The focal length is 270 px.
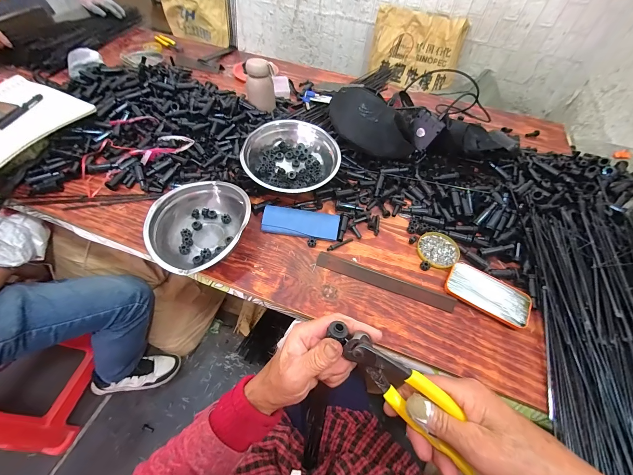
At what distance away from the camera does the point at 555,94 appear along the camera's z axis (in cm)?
151.1

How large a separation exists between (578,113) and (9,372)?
8.644 ft

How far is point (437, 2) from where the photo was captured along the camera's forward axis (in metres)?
1.397

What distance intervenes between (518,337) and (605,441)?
6.24 inches

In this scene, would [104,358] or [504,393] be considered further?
[104,358]

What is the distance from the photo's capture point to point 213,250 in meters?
0.546

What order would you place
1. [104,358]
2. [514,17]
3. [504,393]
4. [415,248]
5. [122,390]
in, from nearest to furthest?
[504,393] → [415,248] → [104,358] → [122,390] → [514,17]

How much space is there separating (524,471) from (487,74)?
75.07 inches

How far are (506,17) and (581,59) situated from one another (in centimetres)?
44.2

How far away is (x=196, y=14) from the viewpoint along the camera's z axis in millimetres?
1776

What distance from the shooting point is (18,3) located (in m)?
0.989

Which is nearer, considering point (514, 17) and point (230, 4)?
point (230, 4)

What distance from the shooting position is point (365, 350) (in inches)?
10.03

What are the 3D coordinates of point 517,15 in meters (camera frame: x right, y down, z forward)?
(0.989, -1.093, 1.334)

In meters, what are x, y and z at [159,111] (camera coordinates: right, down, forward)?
(-0.440, -0.353, 0.759)

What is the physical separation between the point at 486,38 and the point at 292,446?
195.8 centimetres

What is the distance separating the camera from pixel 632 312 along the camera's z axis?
463 millimetres

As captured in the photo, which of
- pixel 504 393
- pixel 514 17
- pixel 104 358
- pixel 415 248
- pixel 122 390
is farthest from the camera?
pixel 514 17

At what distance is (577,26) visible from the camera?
129.7 cm

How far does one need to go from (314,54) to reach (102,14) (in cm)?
115.3

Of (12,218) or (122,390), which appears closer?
(12,218)

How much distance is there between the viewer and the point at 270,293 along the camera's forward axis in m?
0.504

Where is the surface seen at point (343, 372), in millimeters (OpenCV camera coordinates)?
(27, 135, 272)
